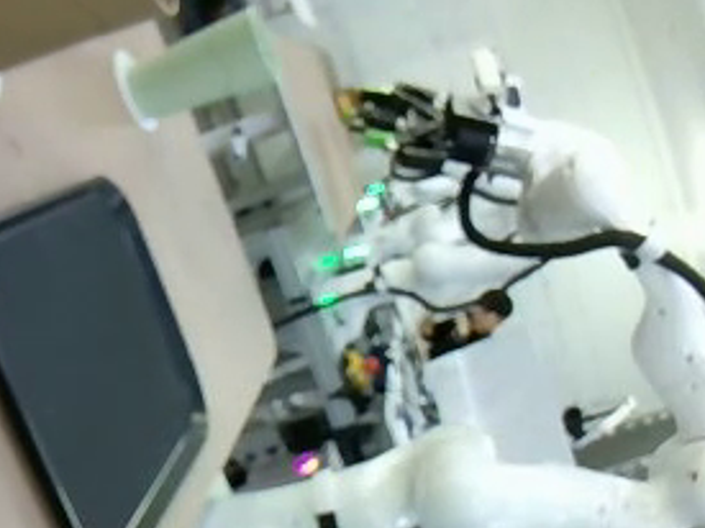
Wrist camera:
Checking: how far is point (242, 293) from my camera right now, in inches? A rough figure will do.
~48 in
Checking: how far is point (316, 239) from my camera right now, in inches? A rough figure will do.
~108 in
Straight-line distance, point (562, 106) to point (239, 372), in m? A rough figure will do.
~4.49 m
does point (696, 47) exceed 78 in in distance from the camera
yes
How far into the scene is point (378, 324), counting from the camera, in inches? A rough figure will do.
~120 in
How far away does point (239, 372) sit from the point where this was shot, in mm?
~1082 mm
